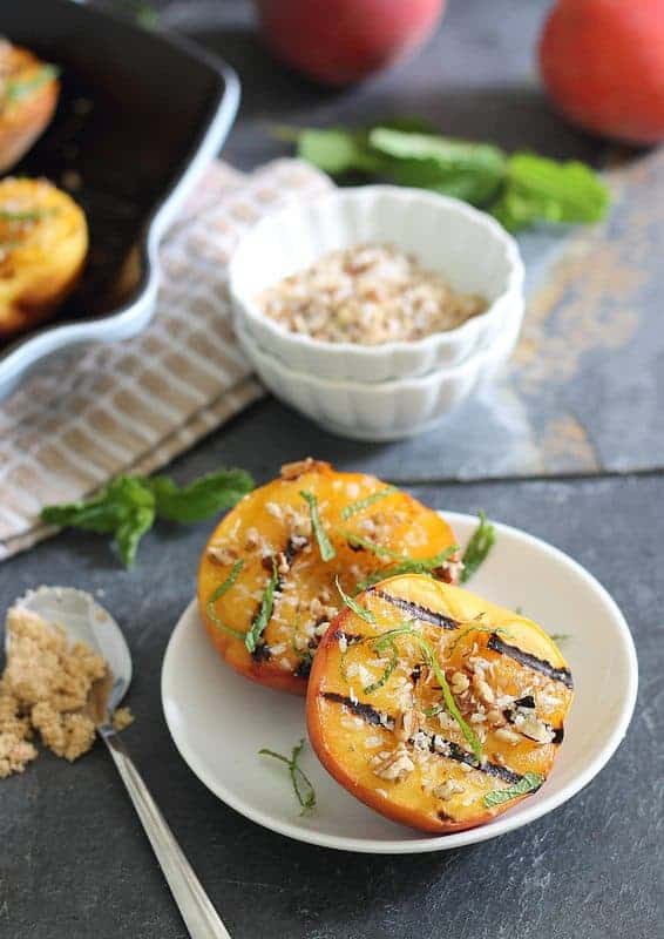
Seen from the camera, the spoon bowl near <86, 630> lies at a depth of 542 mm.
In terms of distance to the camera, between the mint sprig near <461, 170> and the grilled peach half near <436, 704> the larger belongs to the mint sprig.
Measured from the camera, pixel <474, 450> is 608 mm away.
